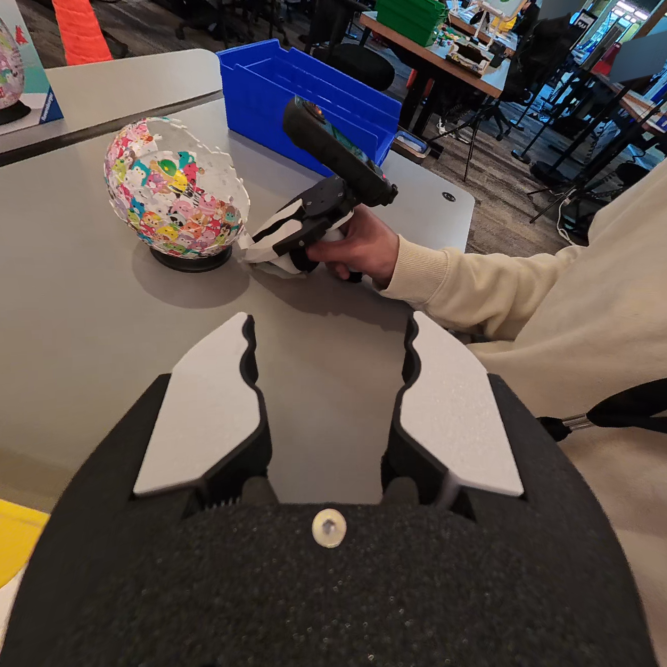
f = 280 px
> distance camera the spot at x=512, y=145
345.5 cm.
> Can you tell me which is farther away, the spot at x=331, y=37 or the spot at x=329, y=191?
The spot at x=331, y=37.
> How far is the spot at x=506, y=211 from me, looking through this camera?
236.8 cm.
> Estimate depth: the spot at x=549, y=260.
36.7 cm.
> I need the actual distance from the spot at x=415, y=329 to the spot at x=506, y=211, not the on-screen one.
286.4 cm.
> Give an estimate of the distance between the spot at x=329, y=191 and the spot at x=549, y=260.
30.0 cm.
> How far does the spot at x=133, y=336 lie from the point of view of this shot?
27.0 cm.
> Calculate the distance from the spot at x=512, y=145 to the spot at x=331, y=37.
302.2 cm.
